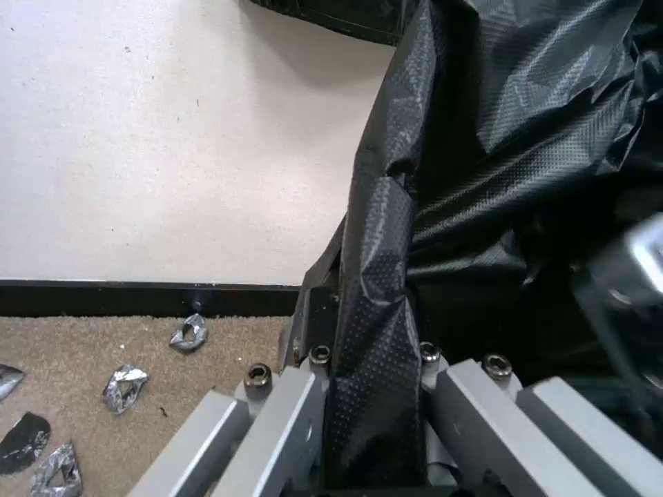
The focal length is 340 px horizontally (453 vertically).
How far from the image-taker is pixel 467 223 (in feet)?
0.484

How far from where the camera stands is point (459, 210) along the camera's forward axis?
0.478ft

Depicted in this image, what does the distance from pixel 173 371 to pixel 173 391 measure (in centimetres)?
2.9

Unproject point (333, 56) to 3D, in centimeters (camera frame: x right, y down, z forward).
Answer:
(0.4, -19.3, 44.0)

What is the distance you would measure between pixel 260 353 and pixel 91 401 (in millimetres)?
244

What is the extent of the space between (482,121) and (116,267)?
0.566m

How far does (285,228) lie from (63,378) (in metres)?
0.362

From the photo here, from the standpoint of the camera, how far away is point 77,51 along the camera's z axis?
38.2cm

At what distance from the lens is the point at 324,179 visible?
52.6cm

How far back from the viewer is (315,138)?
0.490 meters

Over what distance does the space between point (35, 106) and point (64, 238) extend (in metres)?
0.150

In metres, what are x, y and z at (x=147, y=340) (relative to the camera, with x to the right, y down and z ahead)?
(-0.300, 0.109, 0.548)

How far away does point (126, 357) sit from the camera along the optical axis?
0.522m

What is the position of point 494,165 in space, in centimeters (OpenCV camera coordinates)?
(6.9, -2.7, 14.1)

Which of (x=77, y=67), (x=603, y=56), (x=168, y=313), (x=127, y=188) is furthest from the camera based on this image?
(x=168, y=313)

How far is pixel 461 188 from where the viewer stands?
14.4 centimetres

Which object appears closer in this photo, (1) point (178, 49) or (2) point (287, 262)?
(1) point (178, 49)

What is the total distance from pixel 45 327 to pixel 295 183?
1.407 feet

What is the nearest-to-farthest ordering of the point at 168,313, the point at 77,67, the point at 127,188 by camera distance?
the point at 77,67, the point at 127,188, the point at 168,313

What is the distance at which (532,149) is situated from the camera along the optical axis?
138 mm

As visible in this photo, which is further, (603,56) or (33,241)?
(33,241)

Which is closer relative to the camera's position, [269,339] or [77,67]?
[77,67]

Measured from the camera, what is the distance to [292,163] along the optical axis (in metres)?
0.503
